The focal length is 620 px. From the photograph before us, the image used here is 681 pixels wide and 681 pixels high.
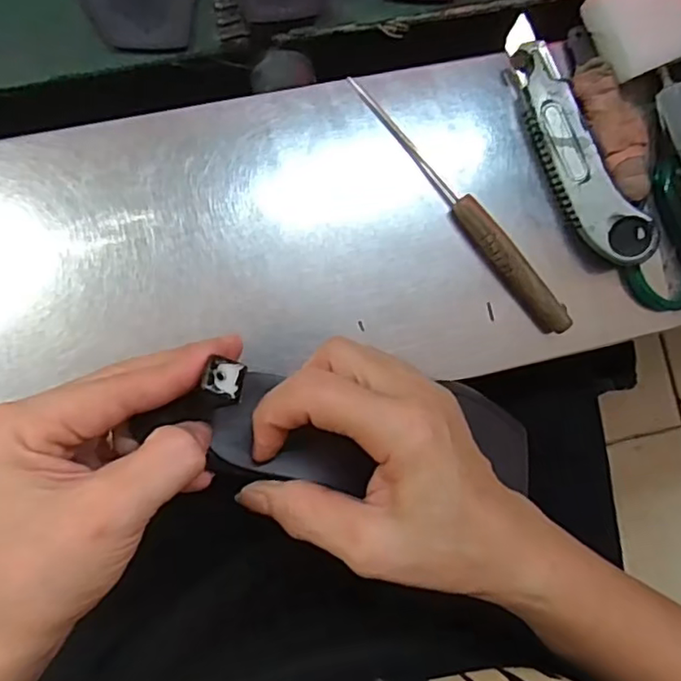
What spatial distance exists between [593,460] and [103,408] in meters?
0.39

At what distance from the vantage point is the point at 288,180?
371 mm

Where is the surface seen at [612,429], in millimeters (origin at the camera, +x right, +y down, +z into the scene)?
(572, 186, 1301)

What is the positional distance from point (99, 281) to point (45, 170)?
0.07 m

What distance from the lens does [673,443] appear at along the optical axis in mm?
1285

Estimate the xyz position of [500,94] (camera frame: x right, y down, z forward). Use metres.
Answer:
(0.103, -0.157, 0.390)

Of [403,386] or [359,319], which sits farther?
[359,319]

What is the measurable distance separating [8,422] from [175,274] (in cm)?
15.8

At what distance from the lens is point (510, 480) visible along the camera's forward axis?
1.196 feet

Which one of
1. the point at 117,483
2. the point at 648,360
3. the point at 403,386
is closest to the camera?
the point at 117,483

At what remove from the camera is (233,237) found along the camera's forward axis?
1.200 feet

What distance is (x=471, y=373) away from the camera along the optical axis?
380 mm

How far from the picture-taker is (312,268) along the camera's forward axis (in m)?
0.37

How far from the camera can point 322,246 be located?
37.2 centimetres

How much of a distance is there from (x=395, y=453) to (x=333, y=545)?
47mm

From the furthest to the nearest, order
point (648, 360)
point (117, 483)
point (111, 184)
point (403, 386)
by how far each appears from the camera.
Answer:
1. point (648, 360)
2. point (111, 184)
3. point (403, 386)
4. point (117, 483)

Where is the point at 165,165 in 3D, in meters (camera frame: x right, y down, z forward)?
(-0.104, -0.104, 0.367)

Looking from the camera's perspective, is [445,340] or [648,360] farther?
[648,360]

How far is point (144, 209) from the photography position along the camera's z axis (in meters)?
0.36

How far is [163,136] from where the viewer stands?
36.7cm

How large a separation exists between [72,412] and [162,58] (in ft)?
0.84

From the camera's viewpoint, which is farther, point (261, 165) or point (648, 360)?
point (648, 360)

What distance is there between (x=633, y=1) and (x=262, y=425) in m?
0.34
